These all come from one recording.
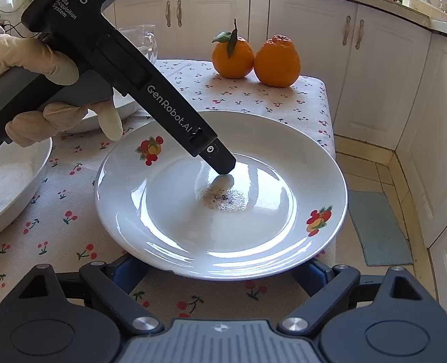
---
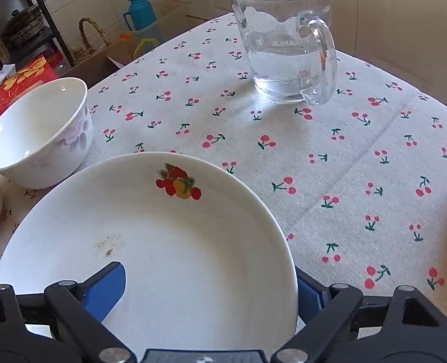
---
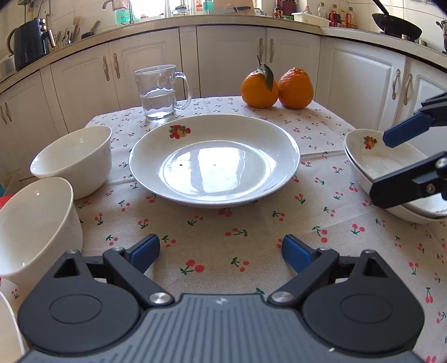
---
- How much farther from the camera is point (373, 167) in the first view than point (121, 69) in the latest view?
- 29.6 cm
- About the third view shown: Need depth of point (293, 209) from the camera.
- 18.4 cm
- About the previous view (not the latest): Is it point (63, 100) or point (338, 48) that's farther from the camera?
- point (338, 48)
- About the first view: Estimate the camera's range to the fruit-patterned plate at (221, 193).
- 17.0 cm
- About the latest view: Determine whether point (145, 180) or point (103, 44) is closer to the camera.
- point (145, 180)
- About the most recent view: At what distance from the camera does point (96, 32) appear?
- 96.6 cm
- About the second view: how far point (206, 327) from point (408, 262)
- 12.2 cm
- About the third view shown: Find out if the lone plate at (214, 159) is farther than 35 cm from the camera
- no
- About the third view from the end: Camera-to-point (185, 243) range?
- 14.3 cm
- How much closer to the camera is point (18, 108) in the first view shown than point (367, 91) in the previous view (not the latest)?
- 11.8 cm
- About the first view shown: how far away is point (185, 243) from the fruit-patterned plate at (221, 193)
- 4.4 cm
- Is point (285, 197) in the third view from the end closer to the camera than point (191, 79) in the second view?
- yes
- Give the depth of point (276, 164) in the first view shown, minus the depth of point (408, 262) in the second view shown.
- 4.5 cm
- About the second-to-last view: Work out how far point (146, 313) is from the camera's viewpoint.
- 15.6 cm
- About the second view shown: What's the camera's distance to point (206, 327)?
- 14.5 cm
